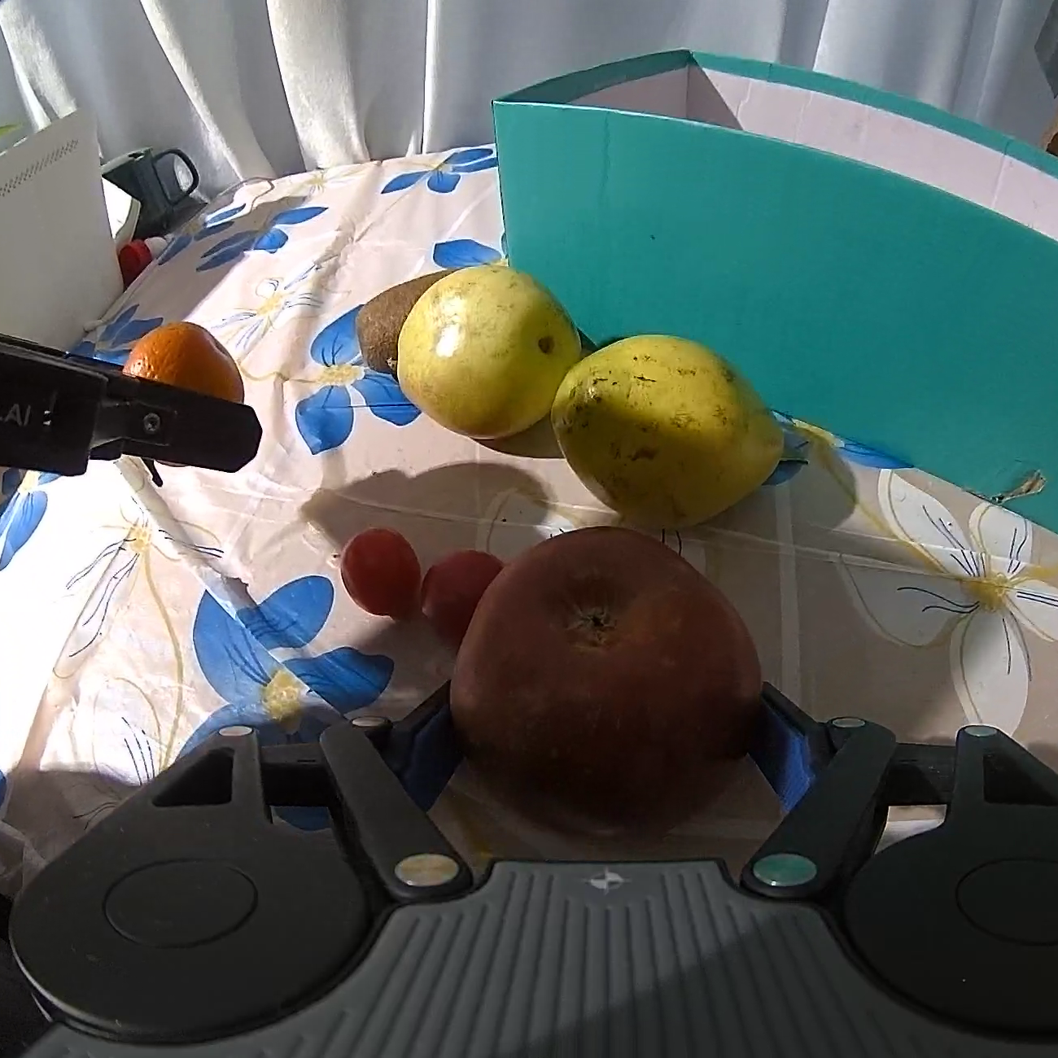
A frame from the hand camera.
<question>If the green-yellow fruit seen at (663, 431) and the kiwi swapped places, would the green-yellow fruit seen at (663, 431) end up farther right in the picture?
A. no
B. yes</question>
<answer>A</answer>
<question>From the camera, which is not to the left of the other, the green-yellow fruit seen at (663, 431) or the kiwi?
A. the kiwi
B. the green-yellow fruit</question>
<answer>B</answer>
<question>If this photo were rotated 180 degrees, would the teal box seen at (916, 284) end up right of centre?
A. yes
B. no</question>
<answer>B</answer>
<question>Suppose two copies of the teal box seen at (916, 284) slid sideways at the same speed in opposite directions. Which way, left or right, is the one that exits the photo last going?
A. left
B. right</question>
<answer>A</answer>
